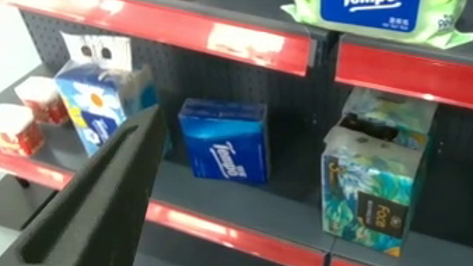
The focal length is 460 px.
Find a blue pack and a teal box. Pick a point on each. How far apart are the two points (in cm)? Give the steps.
Blue pack: pixel (223, 125), depth ~ 78.0 cm
Teal box: pixel (108, 94), depth ~ 77.8 cm
Gap across the image ~ 20.0 cm
Depth gap = 78.0 - 77.8 = 0.2 cm
Distance = sqrt(gap across the image**2 + depth gap**2) = sqrt(20.0**2 + 0.2**2) = 20.0 cm
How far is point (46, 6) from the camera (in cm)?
59.1
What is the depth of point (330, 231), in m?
0.77
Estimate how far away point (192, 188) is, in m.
0.87
